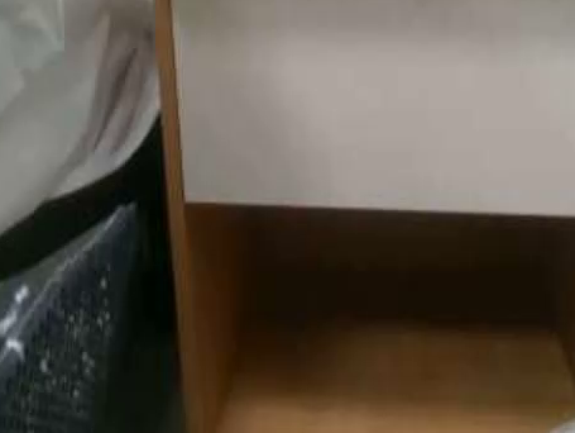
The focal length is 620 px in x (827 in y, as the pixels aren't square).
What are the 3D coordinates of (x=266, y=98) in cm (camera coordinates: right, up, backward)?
(-1.5, 6.7, -46.7)

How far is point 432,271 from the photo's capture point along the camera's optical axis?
0.824m

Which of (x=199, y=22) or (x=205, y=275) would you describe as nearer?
(x=199, y=22)

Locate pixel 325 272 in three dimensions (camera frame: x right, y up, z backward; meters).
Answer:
(0.053, -0.056, -0.828)

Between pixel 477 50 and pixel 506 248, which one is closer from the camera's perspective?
pixel 477 50

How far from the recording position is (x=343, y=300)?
78.5 cm

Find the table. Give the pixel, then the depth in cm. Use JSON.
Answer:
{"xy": [426, 85], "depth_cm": 44.5}

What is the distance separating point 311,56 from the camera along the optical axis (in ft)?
1.477

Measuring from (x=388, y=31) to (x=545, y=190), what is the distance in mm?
152

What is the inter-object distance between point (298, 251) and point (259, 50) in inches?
16.35

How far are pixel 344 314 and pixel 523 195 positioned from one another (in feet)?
1.104

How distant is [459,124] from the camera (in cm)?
45.1

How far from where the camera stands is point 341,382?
67.7 centimetres

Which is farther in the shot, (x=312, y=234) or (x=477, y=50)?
(x=312, y=234)

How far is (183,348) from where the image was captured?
0.554m

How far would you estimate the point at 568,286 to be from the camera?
696 millimetres

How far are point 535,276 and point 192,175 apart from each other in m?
0.513

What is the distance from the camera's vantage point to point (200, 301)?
556 mm
